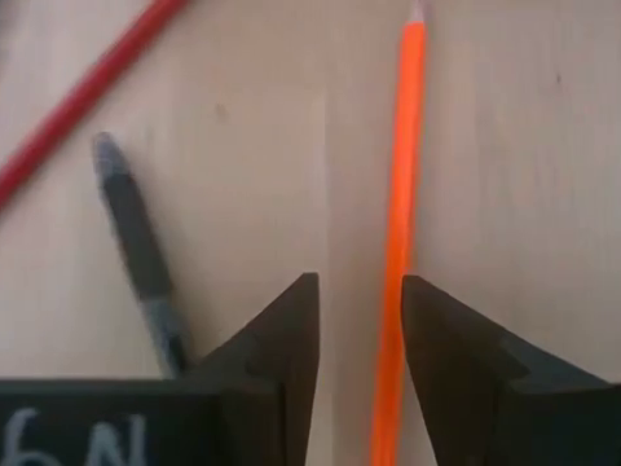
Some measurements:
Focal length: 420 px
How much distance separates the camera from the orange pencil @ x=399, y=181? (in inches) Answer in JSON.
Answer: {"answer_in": 5.0}
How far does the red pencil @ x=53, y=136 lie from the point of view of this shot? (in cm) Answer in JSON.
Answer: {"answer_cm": 14.1}
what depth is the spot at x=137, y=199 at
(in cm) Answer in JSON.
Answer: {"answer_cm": 13.4}
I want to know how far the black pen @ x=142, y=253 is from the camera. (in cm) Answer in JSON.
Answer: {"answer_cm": 13.0}
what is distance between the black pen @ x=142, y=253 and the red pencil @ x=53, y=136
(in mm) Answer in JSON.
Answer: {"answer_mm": 52}
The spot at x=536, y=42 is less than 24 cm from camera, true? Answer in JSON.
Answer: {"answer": true}
